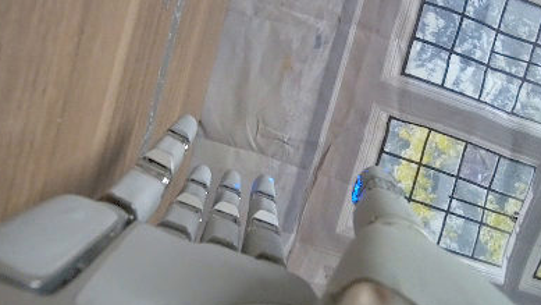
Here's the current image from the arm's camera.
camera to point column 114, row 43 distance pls 14.6 cm
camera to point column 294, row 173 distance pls 50.0 cm
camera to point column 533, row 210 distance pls 56.2 cm
